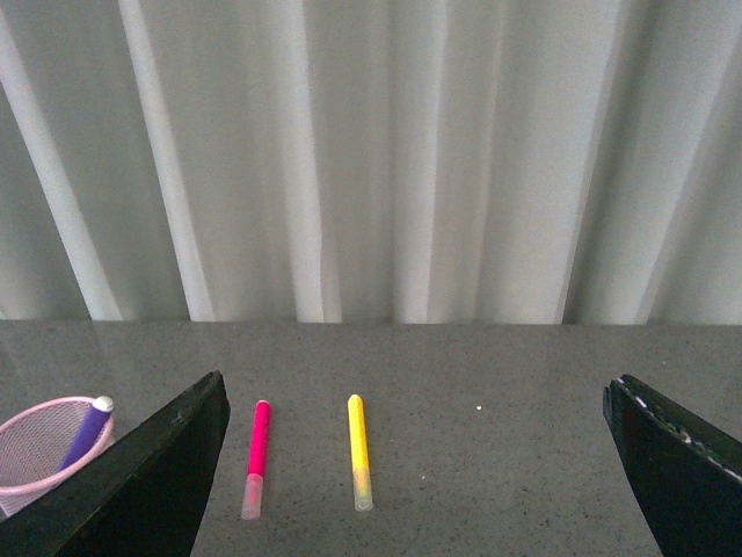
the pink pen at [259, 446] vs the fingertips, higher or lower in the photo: lower
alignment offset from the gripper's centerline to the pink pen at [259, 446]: 0.117 m left; 0.286 m down
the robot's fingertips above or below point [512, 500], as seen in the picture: above
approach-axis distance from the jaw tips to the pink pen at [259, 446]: 0.228 m
